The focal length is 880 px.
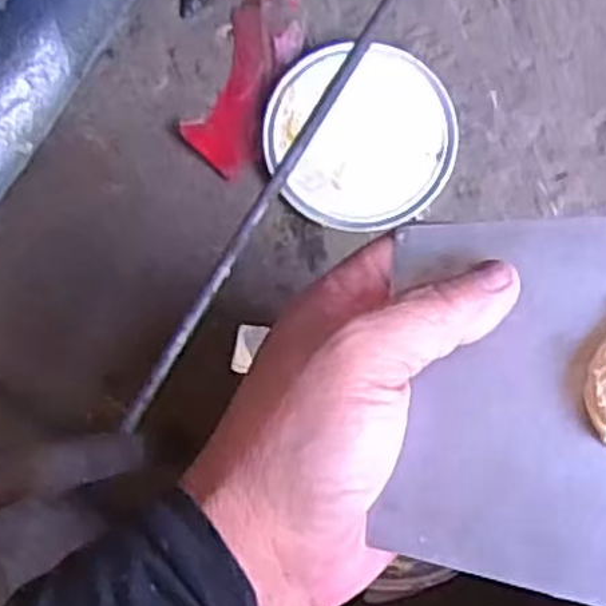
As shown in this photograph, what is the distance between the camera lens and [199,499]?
9.55 inches

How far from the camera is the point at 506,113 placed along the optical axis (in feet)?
2.305

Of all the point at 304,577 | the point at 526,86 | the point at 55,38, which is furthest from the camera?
the point at 526,86

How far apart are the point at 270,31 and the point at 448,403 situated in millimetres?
518

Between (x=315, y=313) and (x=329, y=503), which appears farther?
(x=315, y=313)

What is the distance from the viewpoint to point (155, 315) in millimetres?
717

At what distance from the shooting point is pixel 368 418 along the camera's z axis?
0.790 feet

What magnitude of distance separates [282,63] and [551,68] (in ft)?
0.728

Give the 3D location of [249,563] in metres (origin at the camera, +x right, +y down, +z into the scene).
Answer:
(-0.014, 0.070, 0.241)

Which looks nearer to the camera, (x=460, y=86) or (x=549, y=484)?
(x=549, y=484)

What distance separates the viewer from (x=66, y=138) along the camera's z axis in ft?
2.397

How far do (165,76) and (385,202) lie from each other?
21.6 centimetres

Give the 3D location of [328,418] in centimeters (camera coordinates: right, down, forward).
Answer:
(0.7, 3.1, 23.8)

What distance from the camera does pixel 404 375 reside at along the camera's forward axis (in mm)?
250

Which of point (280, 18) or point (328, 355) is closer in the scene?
point (328, 355)

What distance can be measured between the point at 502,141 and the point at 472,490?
1.595 ft

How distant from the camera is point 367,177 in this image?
2.291ft

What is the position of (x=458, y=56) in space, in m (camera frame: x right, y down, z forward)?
(0.128, -0.204, 0.712)

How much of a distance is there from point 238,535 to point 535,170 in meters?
0.525

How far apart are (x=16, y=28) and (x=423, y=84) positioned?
0.511m

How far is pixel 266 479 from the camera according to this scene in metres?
0.241

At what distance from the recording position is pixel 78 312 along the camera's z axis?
28.44 inches

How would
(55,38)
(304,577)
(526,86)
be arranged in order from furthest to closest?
1. (526,86)
2. (304,577)
3. (55,38)
